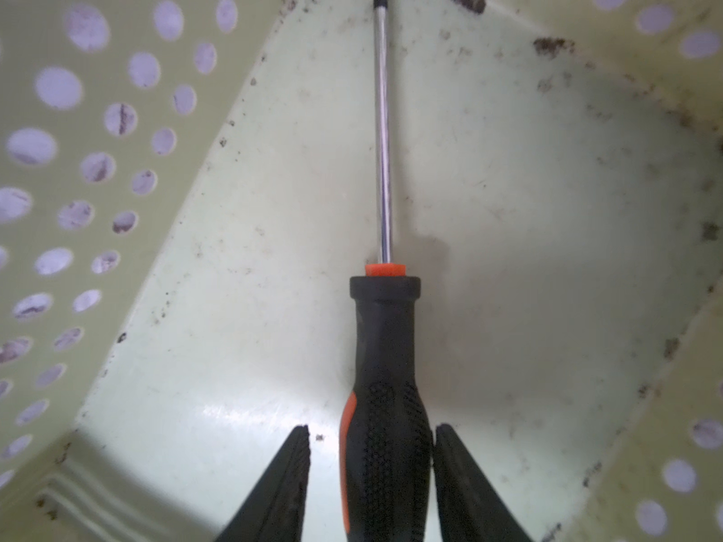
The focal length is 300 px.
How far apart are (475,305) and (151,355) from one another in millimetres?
136

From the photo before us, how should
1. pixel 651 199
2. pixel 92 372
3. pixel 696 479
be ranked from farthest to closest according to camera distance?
pixel 92 372, pixel 651 199, pixel 696 479

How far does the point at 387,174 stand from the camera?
11.4cm

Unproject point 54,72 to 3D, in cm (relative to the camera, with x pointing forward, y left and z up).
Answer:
(7.3, 7.1, 4.3)

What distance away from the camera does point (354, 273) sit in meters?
0.121

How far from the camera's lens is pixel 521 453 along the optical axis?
11.6 cm

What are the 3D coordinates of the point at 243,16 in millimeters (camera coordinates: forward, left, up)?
(107, 41, 83)

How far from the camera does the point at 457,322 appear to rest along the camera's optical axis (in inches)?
4.61

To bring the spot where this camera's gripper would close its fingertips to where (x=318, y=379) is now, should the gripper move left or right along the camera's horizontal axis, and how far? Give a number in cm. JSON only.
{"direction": "left", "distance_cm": 2.2}

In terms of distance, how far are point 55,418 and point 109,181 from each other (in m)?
0.097

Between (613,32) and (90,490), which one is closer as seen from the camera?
(613,32)

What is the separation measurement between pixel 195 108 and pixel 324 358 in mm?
98

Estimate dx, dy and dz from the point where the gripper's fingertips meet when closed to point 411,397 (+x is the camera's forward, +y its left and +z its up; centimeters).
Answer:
(0.0, -1.2, 1.3)

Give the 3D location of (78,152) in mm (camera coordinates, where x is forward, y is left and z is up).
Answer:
(86, 77, 30)

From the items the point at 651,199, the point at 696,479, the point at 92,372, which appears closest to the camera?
the point at 696,479

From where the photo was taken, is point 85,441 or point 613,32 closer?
point 613,32

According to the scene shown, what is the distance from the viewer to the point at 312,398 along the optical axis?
12.5cm

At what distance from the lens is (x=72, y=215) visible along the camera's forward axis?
93mm

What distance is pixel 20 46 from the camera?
2.62 inches

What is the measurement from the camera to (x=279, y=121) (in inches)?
4.82

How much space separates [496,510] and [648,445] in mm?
83

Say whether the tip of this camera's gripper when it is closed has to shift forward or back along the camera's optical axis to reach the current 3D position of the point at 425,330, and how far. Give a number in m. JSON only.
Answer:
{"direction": "forward", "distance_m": 0.023}

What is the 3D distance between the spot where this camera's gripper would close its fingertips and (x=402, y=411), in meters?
0.013

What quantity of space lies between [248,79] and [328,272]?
0.079 meters

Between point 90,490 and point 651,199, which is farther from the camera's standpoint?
point 90,490

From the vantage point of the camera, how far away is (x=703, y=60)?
88 millimetres
